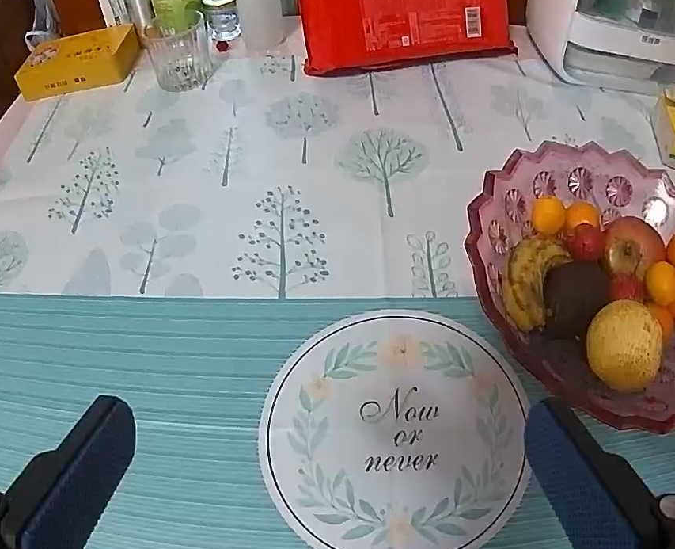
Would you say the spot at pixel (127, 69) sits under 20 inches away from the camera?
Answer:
no
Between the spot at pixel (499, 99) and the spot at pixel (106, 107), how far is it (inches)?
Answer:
Somewhere around 20.3 inches.
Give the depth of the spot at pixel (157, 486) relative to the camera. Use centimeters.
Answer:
That's 31.9 centimeters.
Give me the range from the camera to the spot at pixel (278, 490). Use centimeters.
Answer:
About 32.0 centimeters.
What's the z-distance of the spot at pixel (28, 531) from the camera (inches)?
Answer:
2.4 inches.
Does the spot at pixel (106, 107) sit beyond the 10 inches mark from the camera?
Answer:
yes
